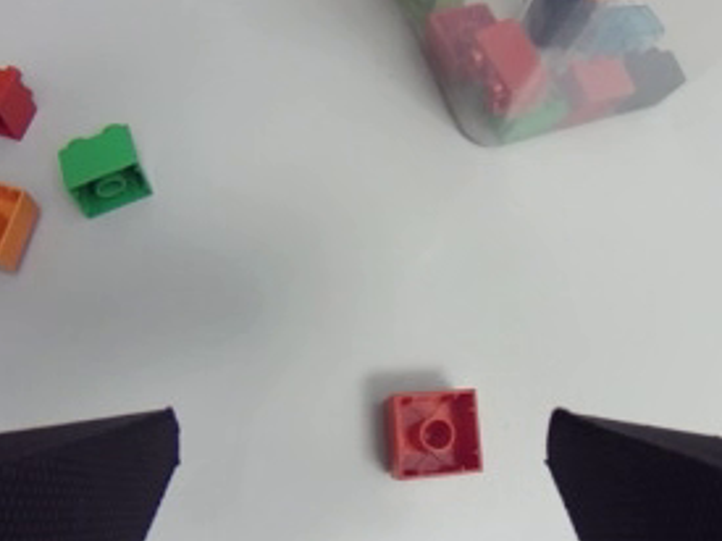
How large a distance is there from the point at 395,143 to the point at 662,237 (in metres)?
0.143

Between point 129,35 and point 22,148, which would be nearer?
point 22,148

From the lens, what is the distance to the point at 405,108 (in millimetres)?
277

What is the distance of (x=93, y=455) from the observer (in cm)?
7.4

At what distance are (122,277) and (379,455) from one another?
128 millimetres

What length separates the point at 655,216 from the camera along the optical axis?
278 mm

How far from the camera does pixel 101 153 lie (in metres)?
0.218

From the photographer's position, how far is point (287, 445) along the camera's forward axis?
225 mm

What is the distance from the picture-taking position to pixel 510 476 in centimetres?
23.1

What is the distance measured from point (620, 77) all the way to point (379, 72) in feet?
0.379

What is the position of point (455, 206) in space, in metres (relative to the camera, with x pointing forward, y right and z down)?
(0.265, 0.042, -0.029)

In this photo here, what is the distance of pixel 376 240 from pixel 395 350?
0.048 meters

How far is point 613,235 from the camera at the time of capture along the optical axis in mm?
271

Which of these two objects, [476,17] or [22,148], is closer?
[476,17]

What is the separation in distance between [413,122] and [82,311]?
172mm

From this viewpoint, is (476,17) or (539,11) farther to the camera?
(476,17)

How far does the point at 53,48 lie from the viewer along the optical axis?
0.266 metres

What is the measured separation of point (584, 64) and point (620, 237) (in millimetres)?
99

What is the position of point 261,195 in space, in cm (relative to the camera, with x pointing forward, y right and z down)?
(25.5, -4.3, -3.2)

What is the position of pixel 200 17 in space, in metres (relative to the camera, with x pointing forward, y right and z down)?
(0.281, -0.083, -0.131)

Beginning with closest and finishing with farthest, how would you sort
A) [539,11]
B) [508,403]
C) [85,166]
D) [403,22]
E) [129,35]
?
[539,11] < [85,166] < [508,403] < [129,35] < [403,22]

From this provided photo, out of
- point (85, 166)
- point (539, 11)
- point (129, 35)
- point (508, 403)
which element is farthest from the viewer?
point (129, 35)

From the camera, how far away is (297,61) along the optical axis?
279 millimetres
